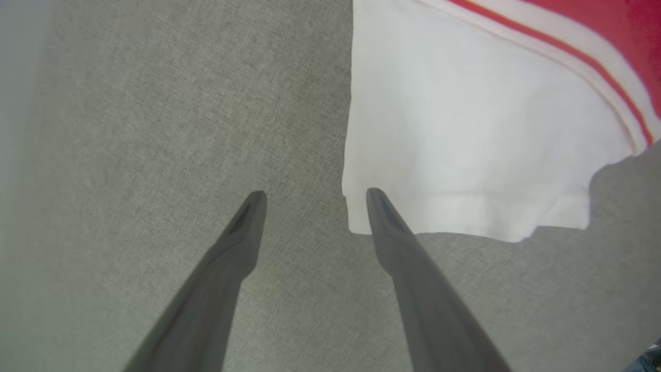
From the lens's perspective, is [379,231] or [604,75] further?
[604,75]

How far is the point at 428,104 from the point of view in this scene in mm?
130

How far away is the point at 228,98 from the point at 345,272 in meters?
0.122

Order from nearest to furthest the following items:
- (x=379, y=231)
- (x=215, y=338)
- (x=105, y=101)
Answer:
(x=215, y=338), (x=379, y=231), (x=105, y=101)

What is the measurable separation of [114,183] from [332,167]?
0.152 m

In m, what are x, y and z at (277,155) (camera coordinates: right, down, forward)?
(-0.030, -0.013, 0.144)

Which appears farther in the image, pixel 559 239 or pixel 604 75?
pixel 559 239

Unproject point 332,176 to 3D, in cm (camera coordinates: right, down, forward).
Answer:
(0.1, -0.1, 14.1)

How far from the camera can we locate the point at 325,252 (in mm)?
149

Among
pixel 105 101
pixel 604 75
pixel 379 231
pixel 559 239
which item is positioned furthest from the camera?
pixel 105 101

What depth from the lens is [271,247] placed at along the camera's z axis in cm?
15.3

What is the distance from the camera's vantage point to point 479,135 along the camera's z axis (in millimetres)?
129

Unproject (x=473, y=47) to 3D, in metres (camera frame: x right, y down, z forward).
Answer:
(0.070, -0.064, 0.121)

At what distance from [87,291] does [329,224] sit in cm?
20.6

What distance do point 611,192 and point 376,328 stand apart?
15.1cm

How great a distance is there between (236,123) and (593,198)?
20.0cm

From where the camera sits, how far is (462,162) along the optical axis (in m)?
0.132

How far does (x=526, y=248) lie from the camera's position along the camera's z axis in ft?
0.452

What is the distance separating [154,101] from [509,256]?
0.229 meters

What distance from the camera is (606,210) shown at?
0.131m

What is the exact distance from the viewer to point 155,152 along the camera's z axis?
0.520ft

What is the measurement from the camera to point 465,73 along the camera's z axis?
12.5 centimetres

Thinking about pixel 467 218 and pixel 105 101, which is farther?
pixel 105 101
